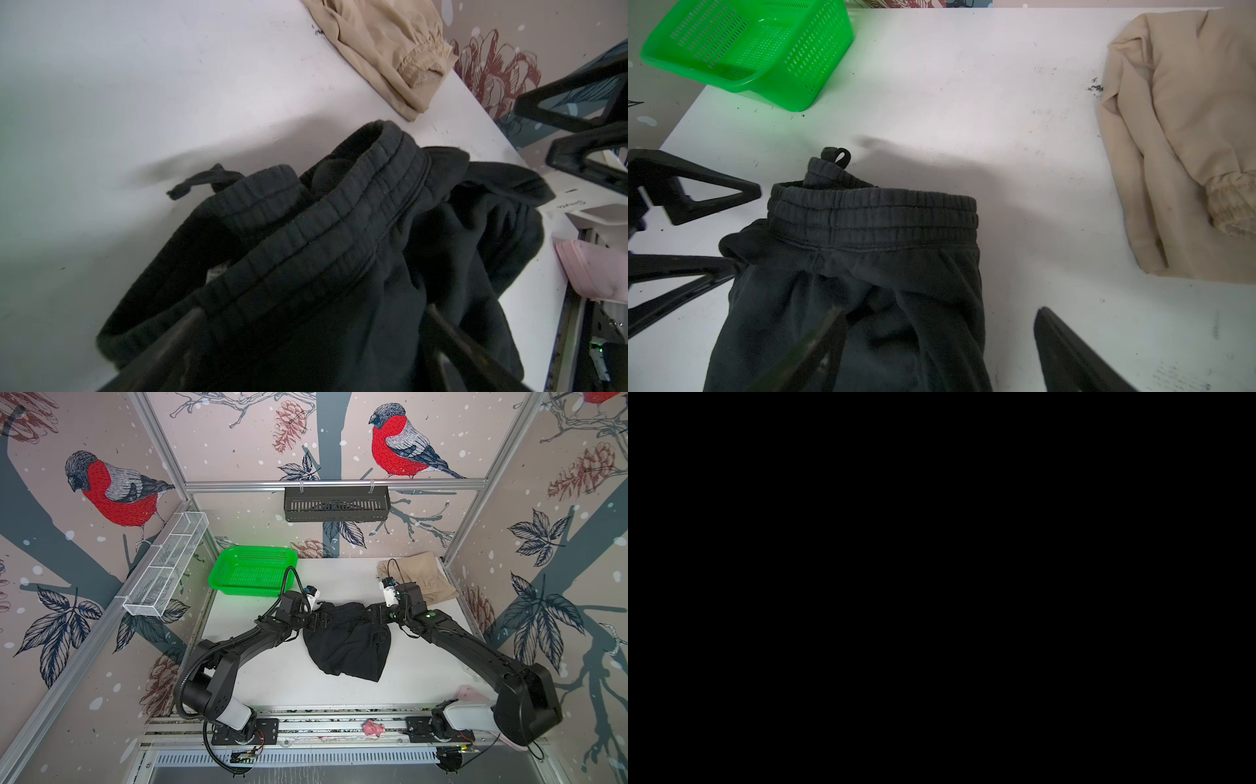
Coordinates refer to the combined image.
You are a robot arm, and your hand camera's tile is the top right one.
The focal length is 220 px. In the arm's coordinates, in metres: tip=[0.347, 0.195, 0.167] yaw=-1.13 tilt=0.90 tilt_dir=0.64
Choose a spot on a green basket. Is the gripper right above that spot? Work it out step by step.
Green basket: pixel (805, 58)
Going straight down, the gripper lands at: (974, 303)
Gap right in the picture ≈ -0.231 m
Gap up in the picture ≈ 0.324 m
Picture right, in the arm's axes = (cos(yaw), sin(yaw)) = (cos(-1.13), sin(-1.13)) = (0.427, -0.904)
Picture up, in the arm's axes = (-sin(yaw), cos(yaw)) = (0.904, 0.427)
Move = gap right × picture right + gap up × picture up = -0.231 × (0.427, -0.904) + 0.324 × (0.904, 0.427) = (0.194, 0.347) m
Target = tip + move = (0.347, 0.195) + (0.194, 0.347) = (0.541, 0.542) m
Distance to move = √(0.194² + 0.347²) = 0.398 m
Lined up (within 0.02 m)? 0.398 ≥ 0.02, so no
